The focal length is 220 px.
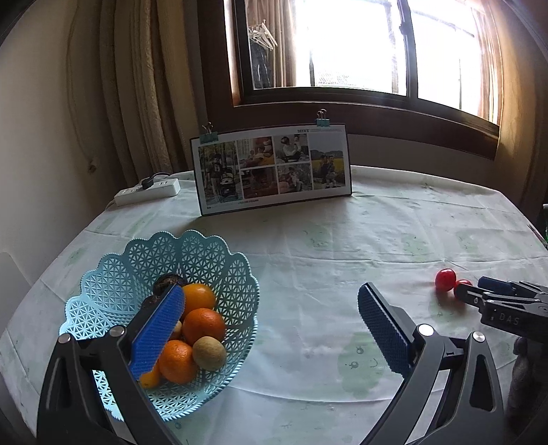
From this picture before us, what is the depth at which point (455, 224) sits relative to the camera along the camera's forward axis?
0.31 metres

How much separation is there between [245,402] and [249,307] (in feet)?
0.28

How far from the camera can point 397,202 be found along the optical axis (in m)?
0.39

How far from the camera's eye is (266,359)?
0.549ft

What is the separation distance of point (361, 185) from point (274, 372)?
16.32 inches

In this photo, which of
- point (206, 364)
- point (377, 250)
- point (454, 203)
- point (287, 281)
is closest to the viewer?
point (206, 364)

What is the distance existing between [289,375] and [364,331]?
3.30 inches

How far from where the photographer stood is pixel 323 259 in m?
0.27

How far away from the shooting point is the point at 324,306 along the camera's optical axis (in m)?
0.21

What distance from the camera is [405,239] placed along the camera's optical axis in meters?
0.29

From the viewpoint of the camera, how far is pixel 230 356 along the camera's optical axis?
0.470 ft

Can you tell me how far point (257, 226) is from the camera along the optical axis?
34.8 cm

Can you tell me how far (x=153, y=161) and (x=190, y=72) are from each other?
1.243ft

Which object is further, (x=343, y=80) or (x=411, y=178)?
(x=343, y=80)

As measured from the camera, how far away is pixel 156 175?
527 millimetres

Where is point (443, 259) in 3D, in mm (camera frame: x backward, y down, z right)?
(-244, 53, 250)

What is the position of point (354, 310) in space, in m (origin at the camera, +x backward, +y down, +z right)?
(-0.203, 0.092, 0.085)

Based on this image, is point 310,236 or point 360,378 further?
point 310,236

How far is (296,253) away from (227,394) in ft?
0.64

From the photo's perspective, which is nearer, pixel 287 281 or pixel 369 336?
pixel 369 336

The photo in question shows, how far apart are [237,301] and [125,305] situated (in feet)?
0.48

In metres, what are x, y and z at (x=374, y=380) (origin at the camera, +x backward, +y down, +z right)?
(-0.136, 0.137, 0.089)

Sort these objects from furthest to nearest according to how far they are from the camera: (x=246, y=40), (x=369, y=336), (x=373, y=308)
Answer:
(x=246, y=40) → (x=369, y=336) → (x=373, y=308)
